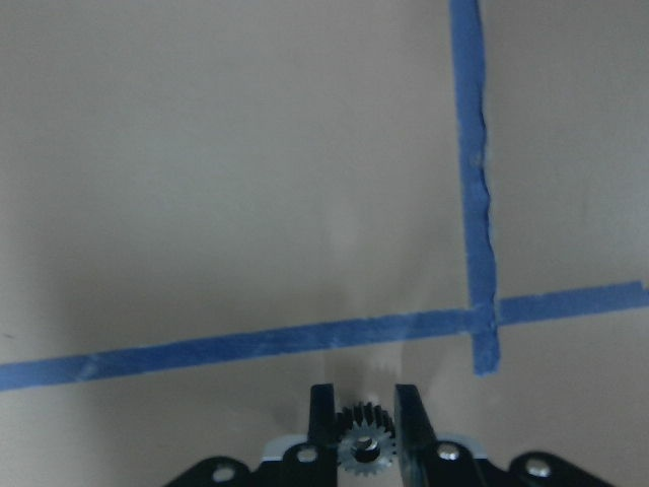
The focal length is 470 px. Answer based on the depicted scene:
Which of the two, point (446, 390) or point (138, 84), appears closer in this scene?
point (138, 84)

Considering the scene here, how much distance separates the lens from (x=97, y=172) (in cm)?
15.1

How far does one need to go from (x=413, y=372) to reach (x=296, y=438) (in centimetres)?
4.8

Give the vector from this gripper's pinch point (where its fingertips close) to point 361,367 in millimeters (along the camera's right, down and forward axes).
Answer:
(0, -14, 7)

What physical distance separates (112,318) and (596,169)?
0.556ft

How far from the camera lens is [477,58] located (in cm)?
14.4

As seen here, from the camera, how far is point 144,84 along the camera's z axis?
0.475 ft

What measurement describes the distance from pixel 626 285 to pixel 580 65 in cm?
7.6

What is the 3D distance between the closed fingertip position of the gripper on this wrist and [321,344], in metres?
0.027

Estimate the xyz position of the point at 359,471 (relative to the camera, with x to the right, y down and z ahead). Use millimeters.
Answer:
(7, 51, 107)

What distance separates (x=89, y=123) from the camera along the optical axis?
0.147 meters

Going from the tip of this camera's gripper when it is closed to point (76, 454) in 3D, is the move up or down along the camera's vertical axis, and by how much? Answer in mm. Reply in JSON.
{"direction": "down", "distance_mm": 20}

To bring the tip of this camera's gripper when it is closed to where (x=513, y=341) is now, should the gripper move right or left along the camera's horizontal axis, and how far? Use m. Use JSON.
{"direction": "right", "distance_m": 0.053}

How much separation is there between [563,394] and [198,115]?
0.160m

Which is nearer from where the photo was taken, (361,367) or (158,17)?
(158,17)

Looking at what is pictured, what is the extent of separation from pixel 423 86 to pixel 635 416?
0.470 ft

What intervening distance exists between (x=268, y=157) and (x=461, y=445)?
0.099m

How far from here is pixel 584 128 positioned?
149mm

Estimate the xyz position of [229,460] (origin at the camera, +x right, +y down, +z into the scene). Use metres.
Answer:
(-0.023, 0.051, 0.111)

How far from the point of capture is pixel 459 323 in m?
0.164

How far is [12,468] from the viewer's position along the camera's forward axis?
176mm

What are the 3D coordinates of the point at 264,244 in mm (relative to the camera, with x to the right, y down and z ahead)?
(-21, 0, 157)

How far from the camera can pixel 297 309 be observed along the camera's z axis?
162 mm

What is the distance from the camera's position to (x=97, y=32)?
0.141 meters
